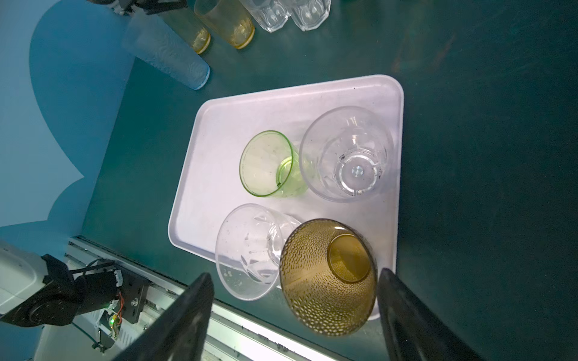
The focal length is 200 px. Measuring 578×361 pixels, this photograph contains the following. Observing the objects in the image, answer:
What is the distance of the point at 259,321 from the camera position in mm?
281

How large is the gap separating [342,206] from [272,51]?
11.75 inches

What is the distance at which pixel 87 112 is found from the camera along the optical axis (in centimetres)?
59.9

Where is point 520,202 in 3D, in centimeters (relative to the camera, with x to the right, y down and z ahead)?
(21.1, 3.3, 18.5)

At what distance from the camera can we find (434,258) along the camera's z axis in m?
0.203

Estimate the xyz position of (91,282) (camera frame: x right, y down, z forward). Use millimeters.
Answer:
(-360, 198, 365)

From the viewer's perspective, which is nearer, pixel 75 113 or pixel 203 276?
pixel 203 276

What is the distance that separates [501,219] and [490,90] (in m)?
0.126

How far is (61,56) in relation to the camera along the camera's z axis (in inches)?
22.14

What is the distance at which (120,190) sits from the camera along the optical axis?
20.67 inches

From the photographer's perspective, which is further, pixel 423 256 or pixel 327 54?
pixel 327 54

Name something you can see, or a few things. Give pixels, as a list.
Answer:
- brown glass (325, 281)

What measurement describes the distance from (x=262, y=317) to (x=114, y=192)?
0.521m

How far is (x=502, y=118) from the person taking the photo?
20.5 cm

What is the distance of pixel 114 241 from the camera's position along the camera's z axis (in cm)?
48.4

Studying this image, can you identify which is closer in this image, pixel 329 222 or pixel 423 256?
pixel 329 222

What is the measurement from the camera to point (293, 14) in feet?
1.103

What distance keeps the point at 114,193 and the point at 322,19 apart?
0.632 m
